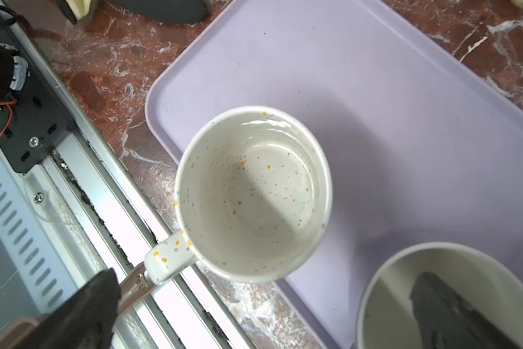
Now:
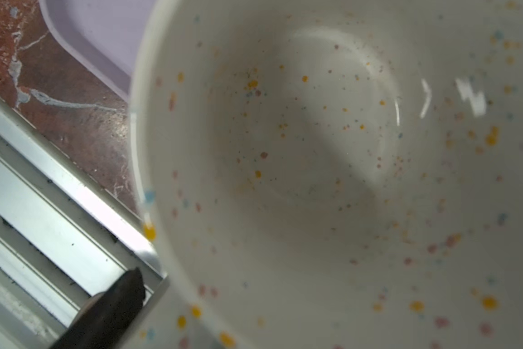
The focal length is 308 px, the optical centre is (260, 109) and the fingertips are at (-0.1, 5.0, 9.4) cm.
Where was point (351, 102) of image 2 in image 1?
[290, 185]
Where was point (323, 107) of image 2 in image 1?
[275, 184]
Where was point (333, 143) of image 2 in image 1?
[277, 205]
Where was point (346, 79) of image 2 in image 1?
[290, 172]
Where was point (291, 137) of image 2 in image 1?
[255, 196]
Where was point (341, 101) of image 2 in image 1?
[285, 183]
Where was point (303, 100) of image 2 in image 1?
[265, 178]
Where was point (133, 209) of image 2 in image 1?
[168, 222]
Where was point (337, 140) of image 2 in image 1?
[279, 204]
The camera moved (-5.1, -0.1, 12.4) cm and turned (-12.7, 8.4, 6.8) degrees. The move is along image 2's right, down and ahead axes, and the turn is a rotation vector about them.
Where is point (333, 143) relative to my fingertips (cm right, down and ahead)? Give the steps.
Same point in image 1: (277, 205)
Lens distortion: small
Without the rotation = (277, 205) rotated by (12.7, -8.4, -6.8) degrees = (239, 134)
Shift in x = 239 - 333 = -94 px
Pixels from centre = 239 - 260 = -21 px
Depth = (focal length · move right - pixels from centre · move ahead) / shift = (308 · (-5.1) - (-21) · 12.4) / (-94) = (-1570.8 - (-260.4)) / (-94) = -1310.4 / (-94) = 13.9 cm
Right of the camera = (x - centre x) · depth / focal length = (333 - 260) · 13.9 / 308 = 3.3 cm
Down from the camera = (y - centre y) · depth / focal length = (143 - 109) · 13.9 / 308 = 1.5 cm
From the fingertips = (right, down, depth) - fingertips = (3.3, 1.5, 13.9) - (-0.1, 5.0, 9.4) = (3.4, -3.5, 4.5) cm
Between the fingers? no
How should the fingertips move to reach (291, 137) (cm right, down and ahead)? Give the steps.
Same point in image 1: (255, 196)
Lens distortion: small
Without the rotation = (255, 196) rotated by (12.7, -8.4, -6.8) degrees = (216, 129)
Shift in x = 216 - 291 = -75 px
Pixels from centre = 216 - 260 = -44 px
Depth = (focal length · move right - pixels from centre · move ahead) / shift = (308 · (-5.1) - (-44) · 12.4) / (-75) = (-1570.8 - (-545.6)) / (-75) = -1025.2 / (-75) = 13.7 cm
Right of the camera = (x - centre x) · depth / focal length = (291 - 260) · 13.7 / 308 = 1.4 cm
Down from the camera = (y - centre y) · depth / focal length = (137 - 109) · 13.7 / 308 = 1.2 cm
From the fingertips = (right, down, depth) - fingertips = (1.4, 1.2, 13.7) - (-0.1, 5.0, 9.4) = (1.5, -3.8, 4.3) cm
Between the fingers? no
